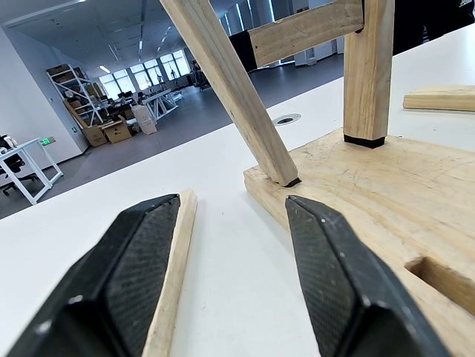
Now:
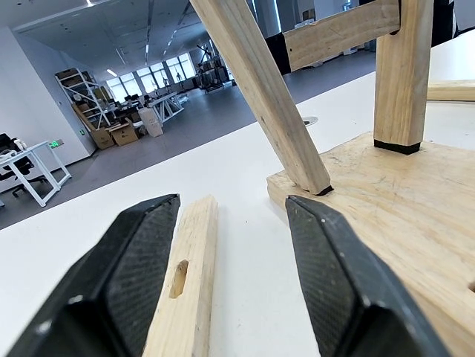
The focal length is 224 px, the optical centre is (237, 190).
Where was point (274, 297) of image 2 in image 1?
[240, 281]
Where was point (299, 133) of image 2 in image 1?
[265, 127]
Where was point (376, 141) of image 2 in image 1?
[346, 136]
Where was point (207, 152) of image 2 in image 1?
[193, 148]
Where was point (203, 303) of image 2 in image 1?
[172, 288]
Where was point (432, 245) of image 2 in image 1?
[378, 229]
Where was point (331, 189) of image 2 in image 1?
[298, 181]
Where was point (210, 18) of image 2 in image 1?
[176, 16]
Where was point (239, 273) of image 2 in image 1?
[211, 261]
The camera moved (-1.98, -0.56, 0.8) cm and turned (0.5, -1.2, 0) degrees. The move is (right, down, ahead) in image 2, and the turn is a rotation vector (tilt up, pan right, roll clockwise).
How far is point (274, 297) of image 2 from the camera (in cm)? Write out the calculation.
In image 1: (240, 281)
Lens distortion: small
Without the rotation = (240, 281) rotated by (-0.5, 1.2, 0) degrees = (245, 283)
Shift in x = 245 − 274 = -29 px
Pixels from centre = 245 − 237 = 8 px
Depth = (focal length × move right − pixels from centre × move ahead) / shift = (224 × (-1.98) − 8 × 0.8) / (-29) = (-443.52 − 6.4) / (-29) = -449.92 / (-29) = 15.5 cm
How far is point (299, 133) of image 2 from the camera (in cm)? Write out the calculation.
In image 1: (265, 127)
Lens distortion: small
Without the rotation = (265, 127) rotated by (-0.5, 1.2, 0) degrees = (270, 129)
Shift in x = 270 − 299 = -29 px
Pixels from centre = 270 − 237 = 33 px
Depth = (focal length × move right − pixels from centre × move ahead) / shift = (224 × (-1.98) − 33 × 0.8) / (-29) = (-443.52 − 26.4) / (-29) = -469.92 / (-29) = 16.2 cm
